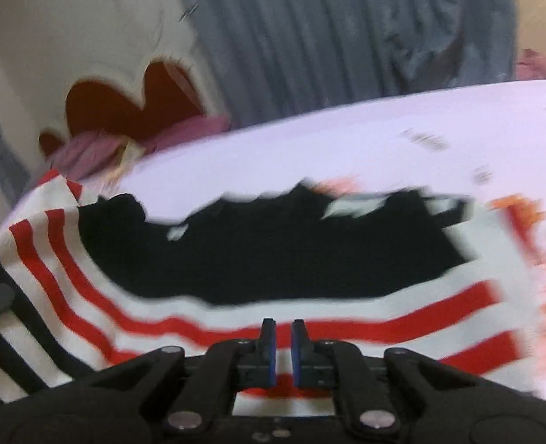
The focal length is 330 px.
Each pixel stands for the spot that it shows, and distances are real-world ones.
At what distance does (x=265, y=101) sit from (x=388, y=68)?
0.590 metres

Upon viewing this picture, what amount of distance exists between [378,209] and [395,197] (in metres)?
0.019

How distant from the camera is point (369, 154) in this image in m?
0.350

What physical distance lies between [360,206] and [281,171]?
0.125 m

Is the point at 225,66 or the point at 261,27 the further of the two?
the point at 225,66

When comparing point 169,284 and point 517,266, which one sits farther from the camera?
point 169,284

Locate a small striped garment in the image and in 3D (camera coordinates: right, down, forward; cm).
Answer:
(290, 302), at (1.2, 5.7, 22.7)

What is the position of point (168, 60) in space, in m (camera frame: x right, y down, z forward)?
(-0.534, -0.828, 1.463)

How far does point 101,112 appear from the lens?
5.523 ft

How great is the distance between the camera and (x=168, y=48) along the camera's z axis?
143.9 centimetres

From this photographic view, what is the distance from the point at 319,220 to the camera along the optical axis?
0.289 meters

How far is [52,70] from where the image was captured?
156.9 centimetres

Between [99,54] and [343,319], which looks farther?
[99,54]

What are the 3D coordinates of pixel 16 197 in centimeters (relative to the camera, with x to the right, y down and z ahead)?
(-177.0, -21.5, 173.4)

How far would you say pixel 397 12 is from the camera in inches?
42.69

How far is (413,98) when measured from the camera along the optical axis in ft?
1.389

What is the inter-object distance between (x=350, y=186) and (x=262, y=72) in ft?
4.188

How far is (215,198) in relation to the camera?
379mm

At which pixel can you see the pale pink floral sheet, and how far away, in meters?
(377, 136), 0.373 meters

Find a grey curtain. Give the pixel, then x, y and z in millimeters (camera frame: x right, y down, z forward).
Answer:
[333, 17], at (248, -876, 1180)
